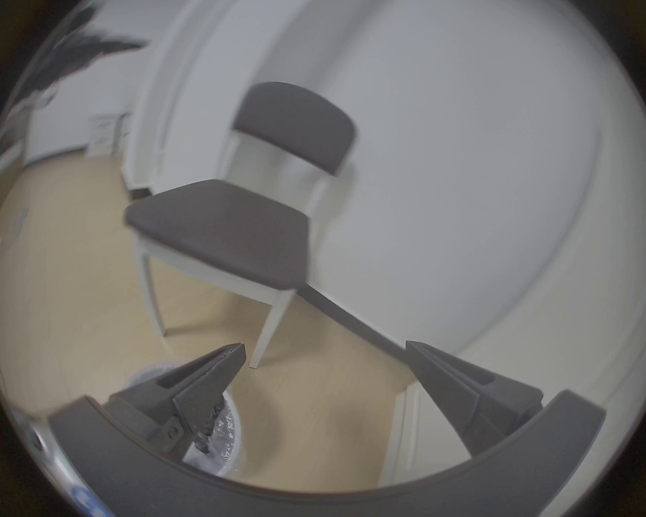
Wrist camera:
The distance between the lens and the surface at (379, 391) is 24.3 inches.
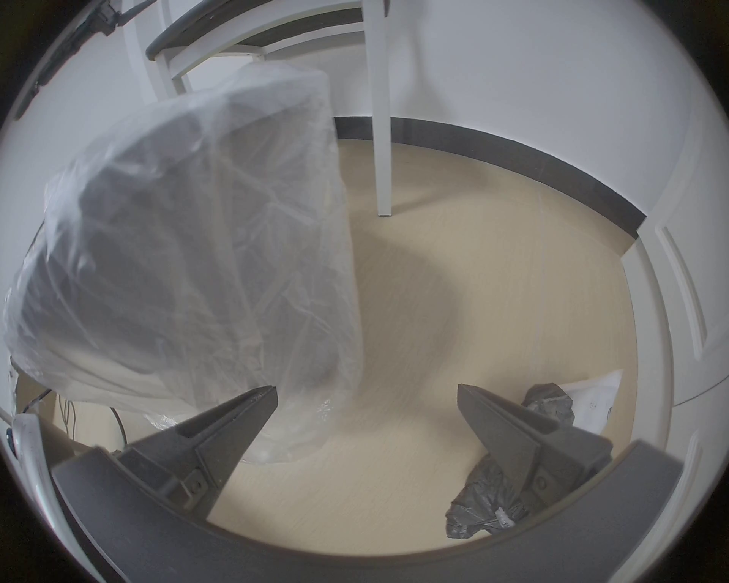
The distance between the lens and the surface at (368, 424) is 7.4 inches.
